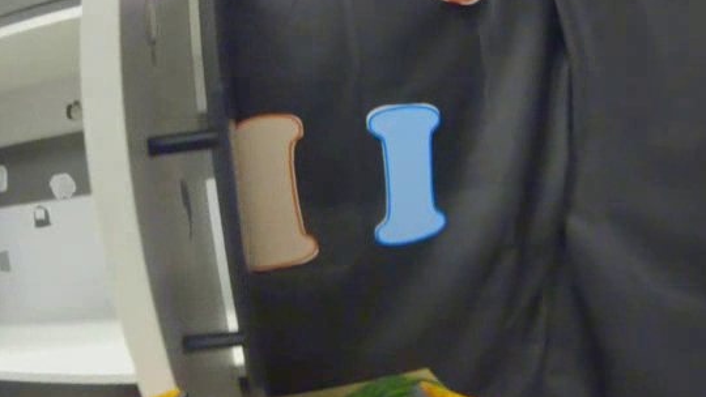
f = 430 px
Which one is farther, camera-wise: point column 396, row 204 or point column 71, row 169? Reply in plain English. Point column 396, row 204, by depth.
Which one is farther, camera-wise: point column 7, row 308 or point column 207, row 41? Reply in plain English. Point column 7, row 308, by depth.
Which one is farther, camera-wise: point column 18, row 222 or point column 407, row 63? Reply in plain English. Point column 407, row 63, by depth.
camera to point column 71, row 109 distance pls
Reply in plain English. The depth is 57.4 centimeters.
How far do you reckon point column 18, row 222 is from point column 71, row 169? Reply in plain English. Approximately 15.0 centimeters.
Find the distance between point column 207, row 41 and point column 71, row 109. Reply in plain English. Estimated: 41.8 centimeters.
